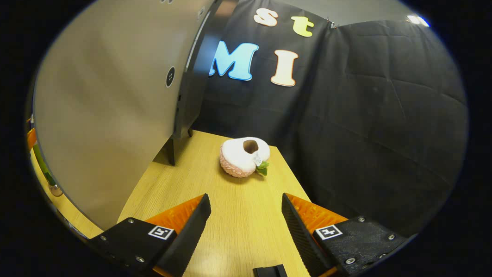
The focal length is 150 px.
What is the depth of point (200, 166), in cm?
45.2
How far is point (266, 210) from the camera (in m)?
0.345
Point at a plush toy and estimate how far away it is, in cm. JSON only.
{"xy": [244, 157], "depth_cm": 43.9}
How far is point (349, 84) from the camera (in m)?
0.674
